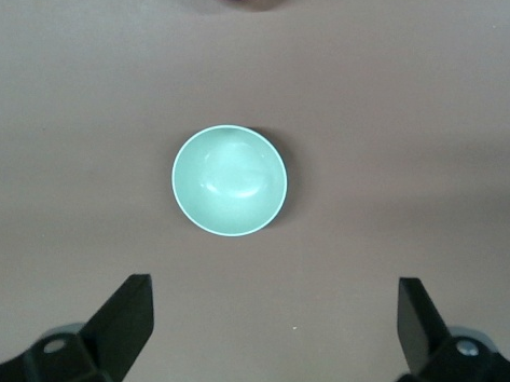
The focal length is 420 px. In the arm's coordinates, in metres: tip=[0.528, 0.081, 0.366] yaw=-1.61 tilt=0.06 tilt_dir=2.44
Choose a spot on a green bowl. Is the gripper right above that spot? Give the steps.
Green bowl: at (229, 171)
Going straight down, the gripper lands at: (305, 134)
Gap right in the image ~ -0.099 m
Gap up in the image ~ -0.047 m
Image right, in the arm's axes = (cos(yaw), sin(yaw)) = (cos(-1.61), sin(-1.61)) = (-0.039, -0.999)
Image up, in the arm's axes = (-sin(yaw), cos(yaw)) = (0.999, -0.039)
Move = gap right * image right + gap up * image up = -0.099 * (-0.039, -0.999) + (-0.047) * (0.999, -0.039) = (-0.043, 0.101) m
New position = tip + move = (0.528, 0.081) + (-0.043, 0.101) = (0.485, 0.182) m
Distance to move = sqrt((-0.043)**2 + 0.101**2) = 0.110 m
Lined up (within 0.02 m)? 0.110 >= 0.02, so no
